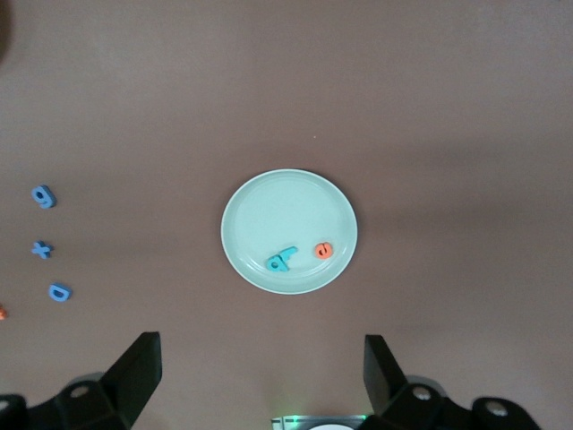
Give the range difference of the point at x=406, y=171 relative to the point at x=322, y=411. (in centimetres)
approx. -17 cm
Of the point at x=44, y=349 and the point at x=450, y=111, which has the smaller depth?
the point at x=450, y=111
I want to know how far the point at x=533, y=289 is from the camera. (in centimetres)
approx. 55 cm
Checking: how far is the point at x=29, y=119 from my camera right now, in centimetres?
approx. 49 cm
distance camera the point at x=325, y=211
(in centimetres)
approx. 52 cm
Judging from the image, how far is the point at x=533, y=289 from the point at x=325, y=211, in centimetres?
approx. 36 cm
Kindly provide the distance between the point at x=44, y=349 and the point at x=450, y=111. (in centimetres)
approx. 79 cm
